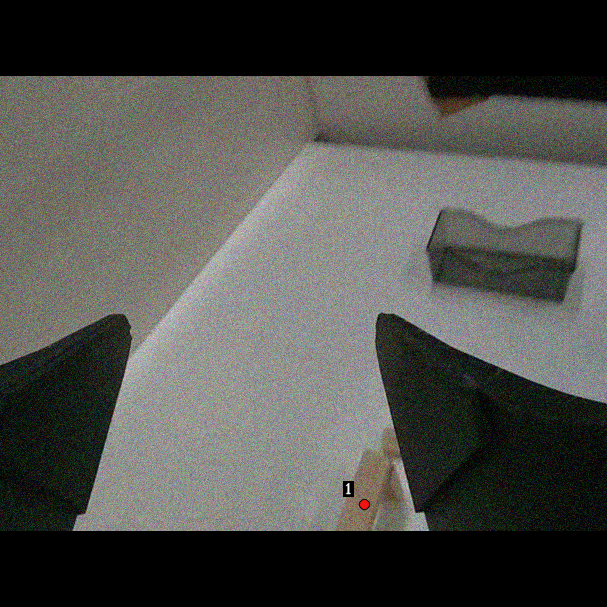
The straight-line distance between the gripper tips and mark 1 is 11.6 inches.
